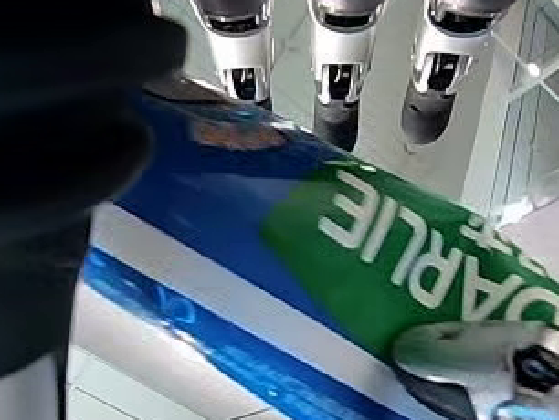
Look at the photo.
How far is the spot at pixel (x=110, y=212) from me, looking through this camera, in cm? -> Approximately 11.7 cm.
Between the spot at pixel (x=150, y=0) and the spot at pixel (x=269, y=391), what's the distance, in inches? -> Approximately 3.5 in.
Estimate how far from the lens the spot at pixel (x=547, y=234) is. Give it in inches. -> Approximately 30.4 in.
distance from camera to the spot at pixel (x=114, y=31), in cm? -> Approximately 6.5 cm.
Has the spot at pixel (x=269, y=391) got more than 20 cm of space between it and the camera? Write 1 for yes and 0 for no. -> 0
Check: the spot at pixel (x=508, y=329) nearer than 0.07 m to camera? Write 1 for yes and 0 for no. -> 0
